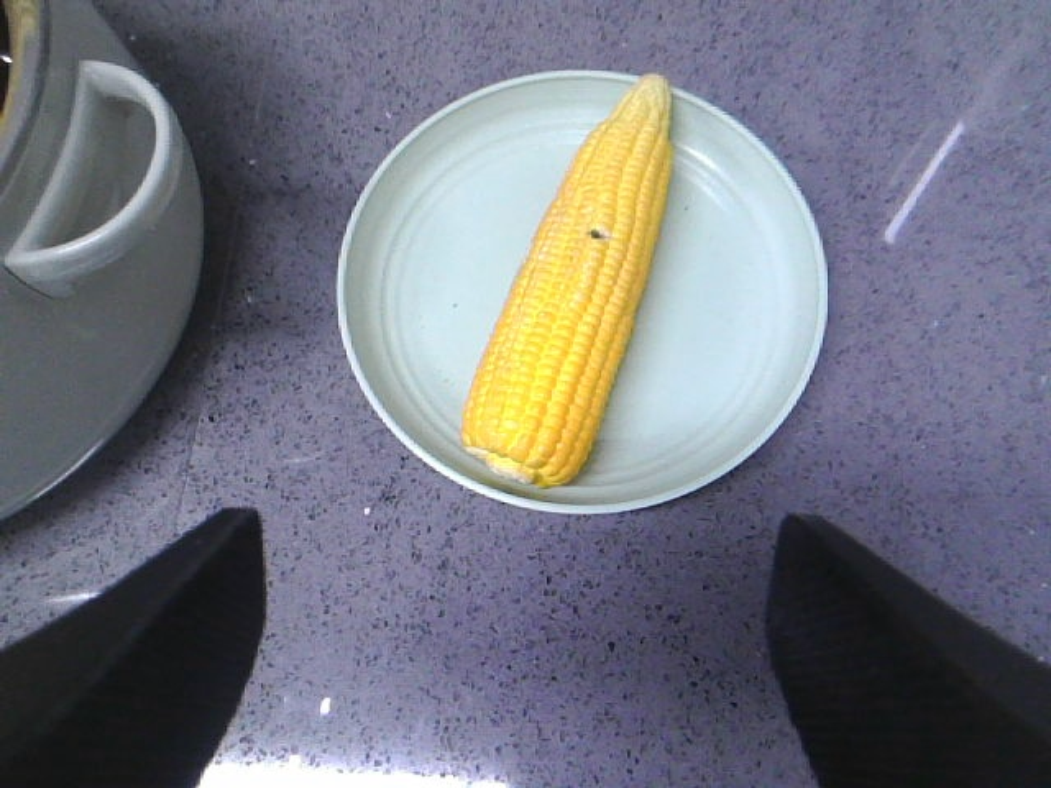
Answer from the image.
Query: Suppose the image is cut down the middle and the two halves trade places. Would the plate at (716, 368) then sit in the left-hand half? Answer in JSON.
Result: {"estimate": "yes"}
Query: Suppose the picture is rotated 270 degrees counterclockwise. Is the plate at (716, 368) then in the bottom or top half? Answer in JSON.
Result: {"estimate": "bottom"}
